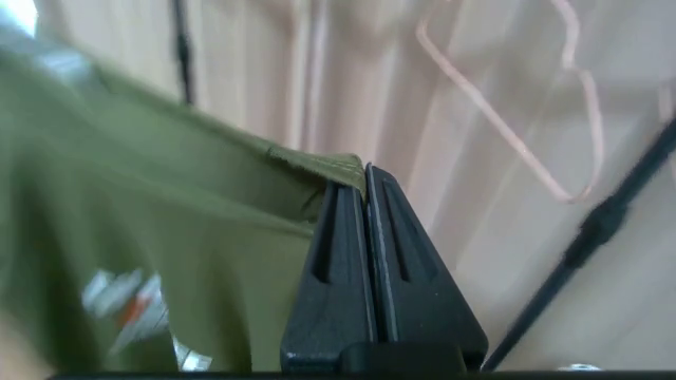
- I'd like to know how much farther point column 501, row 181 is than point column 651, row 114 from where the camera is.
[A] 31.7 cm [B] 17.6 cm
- [B] 17.6 cm
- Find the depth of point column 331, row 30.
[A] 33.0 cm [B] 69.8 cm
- [B] 69.8 cm
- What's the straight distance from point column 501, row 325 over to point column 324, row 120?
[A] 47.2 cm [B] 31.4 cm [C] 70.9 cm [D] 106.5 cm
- [C] 70.9 cm
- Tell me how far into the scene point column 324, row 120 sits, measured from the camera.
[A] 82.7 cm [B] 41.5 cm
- [A] 82.7 cm
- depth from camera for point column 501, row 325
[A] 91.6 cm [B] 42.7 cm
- [A] 91.6 cm
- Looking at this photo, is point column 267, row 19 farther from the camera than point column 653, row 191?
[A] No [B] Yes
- [B] Yes
